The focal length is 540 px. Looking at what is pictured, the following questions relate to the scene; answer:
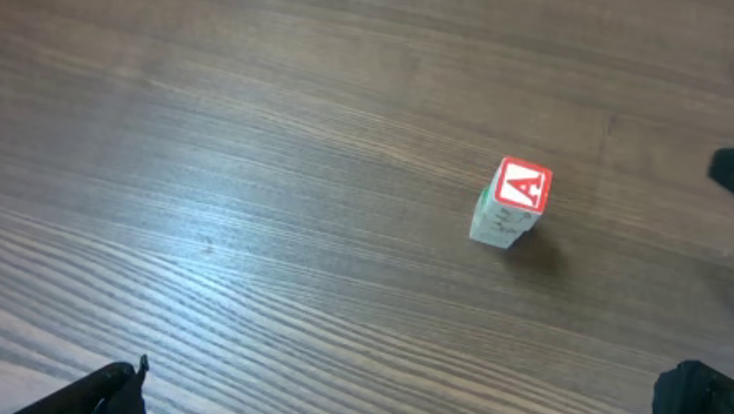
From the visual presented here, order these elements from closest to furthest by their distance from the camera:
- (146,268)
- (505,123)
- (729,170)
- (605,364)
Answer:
1. (729,170)
2. (605,364)
3. (146,268)
4. (505,123)

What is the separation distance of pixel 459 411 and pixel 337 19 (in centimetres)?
32.5

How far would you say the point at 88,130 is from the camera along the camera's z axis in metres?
0.425

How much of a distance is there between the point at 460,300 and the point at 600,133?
0.179 m

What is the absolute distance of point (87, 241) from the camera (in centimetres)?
39.2

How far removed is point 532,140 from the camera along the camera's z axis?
1.363 ft

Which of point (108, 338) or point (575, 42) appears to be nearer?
point (108, 338)

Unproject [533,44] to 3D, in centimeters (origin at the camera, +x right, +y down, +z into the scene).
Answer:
(14.3, -13.9, 44.9)

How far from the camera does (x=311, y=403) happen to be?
35.0cm

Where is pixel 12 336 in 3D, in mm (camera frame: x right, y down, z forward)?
(-231, 85, 370)

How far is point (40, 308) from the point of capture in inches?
14.81

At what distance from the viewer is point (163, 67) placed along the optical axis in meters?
0.445

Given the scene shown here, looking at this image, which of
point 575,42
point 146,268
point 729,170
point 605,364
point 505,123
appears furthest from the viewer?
point 575,42

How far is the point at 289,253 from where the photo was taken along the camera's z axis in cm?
38.6

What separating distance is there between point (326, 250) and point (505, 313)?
13.3cm

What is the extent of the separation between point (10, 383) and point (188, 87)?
0.776 ft

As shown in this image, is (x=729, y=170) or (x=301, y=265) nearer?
(x=729, y=170)

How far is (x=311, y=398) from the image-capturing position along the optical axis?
35.1 centimetres

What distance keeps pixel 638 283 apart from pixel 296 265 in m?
0.244

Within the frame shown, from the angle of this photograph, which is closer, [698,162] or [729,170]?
[729,170]

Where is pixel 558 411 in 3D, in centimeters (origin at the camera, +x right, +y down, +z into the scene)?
(12.5, 13.3, 34.3)

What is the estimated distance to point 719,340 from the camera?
0.356 meters

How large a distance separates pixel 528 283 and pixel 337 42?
0.248m
